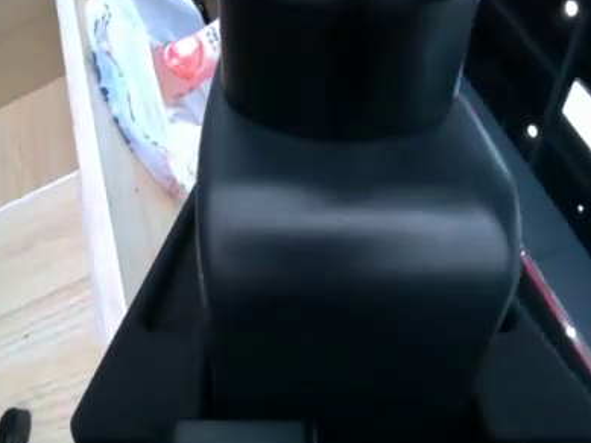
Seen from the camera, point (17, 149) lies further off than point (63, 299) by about 721 mm.
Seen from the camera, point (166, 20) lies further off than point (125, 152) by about 119 mm.
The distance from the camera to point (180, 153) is 455 mm.
